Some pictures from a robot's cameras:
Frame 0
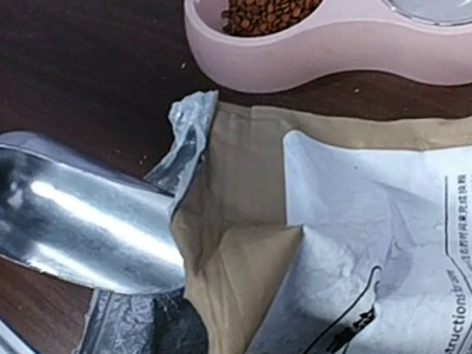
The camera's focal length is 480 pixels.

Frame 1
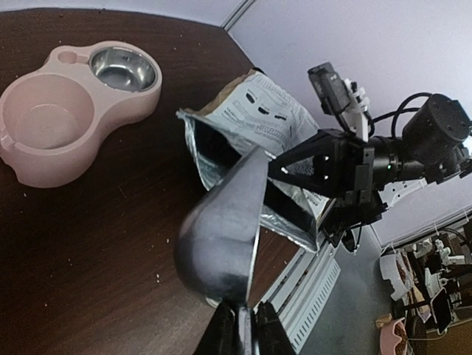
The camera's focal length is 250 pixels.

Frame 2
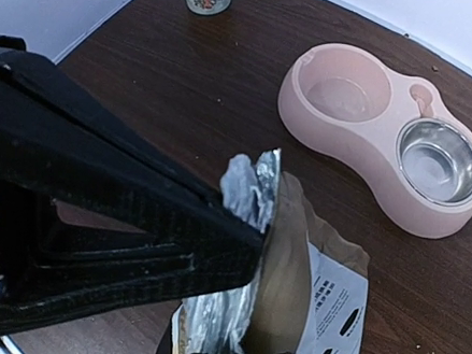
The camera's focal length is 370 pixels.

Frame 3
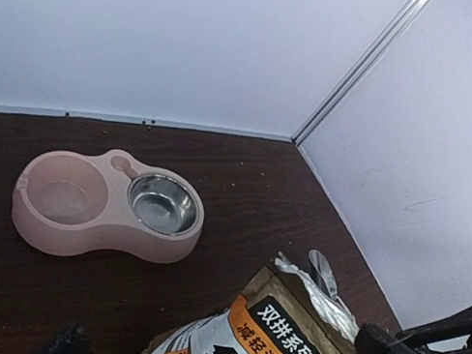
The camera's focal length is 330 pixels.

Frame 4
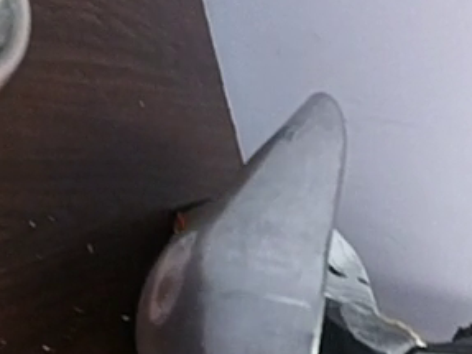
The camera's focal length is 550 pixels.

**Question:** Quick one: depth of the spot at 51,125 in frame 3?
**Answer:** about 52.4 centimeters

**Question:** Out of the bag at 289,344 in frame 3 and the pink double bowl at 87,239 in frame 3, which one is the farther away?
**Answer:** the pink double bowl

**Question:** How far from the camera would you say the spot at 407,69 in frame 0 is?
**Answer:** about 35.4 centimeters

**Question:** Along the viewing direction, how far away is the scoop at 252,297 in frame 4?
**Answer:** about 9.3 centimeters

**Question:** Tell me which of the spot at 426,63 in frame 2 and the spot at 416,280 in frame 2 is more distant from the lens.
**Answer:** the spot at 426,63 in frame 2

